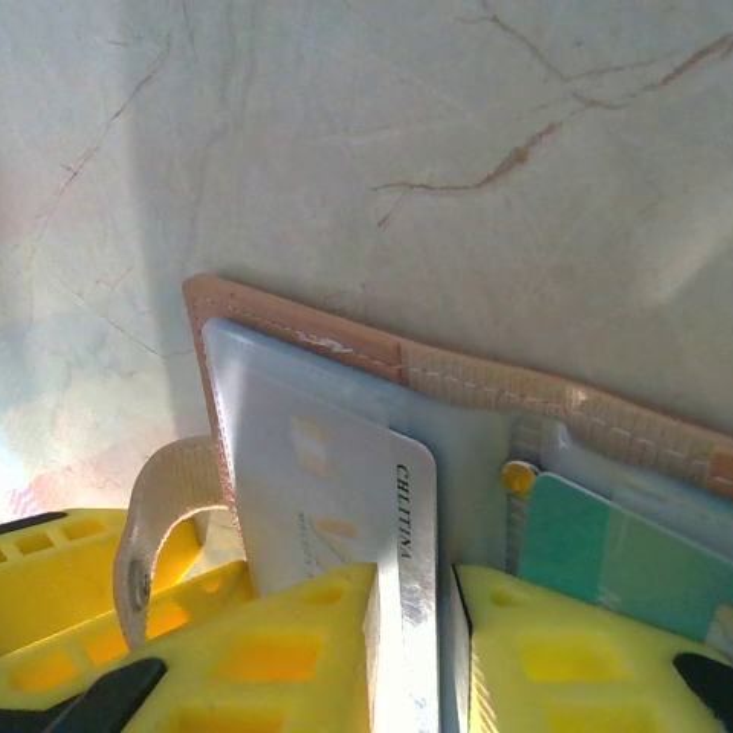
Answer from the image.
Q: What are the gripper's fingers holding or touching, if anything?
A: Possibly the card holder; contact isn't clear.
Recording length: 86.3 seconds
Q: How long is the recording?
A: 86.3 seconds
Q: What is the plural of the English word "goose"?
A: Geese
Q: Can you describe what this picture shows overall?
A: A card holder with tan edging and clear pockets lies open on a pale, marble-patterned surface, with a silvery-white card and a green card inside. Yellow gripper fingers reach in from the bottom of the view, close to the silvery-white card.
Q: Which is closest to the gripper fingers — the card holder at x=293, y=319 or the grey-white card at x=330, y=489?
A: the grey-white card
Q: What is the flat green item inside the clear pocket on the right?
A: It looks like a plastic card.
